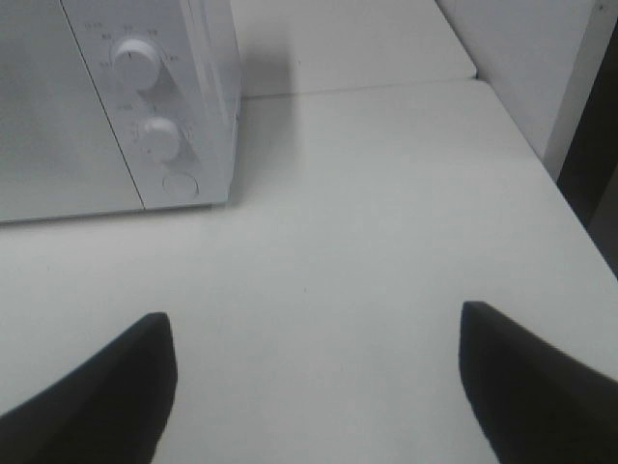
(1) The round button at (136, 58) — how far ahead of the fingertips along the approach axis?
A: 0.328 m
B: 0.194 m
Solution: A
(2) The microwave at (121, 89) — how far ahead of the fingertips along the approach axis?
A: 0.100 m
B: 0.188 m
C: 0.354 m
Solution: C
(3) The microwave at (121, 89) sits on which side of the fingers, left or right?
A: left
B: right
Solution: A
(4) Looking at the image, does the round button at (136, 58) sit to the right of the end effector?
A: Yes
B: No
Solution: B
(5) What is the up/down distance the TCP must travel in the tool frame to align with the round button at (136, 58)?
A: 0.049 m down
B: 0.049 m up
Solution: B
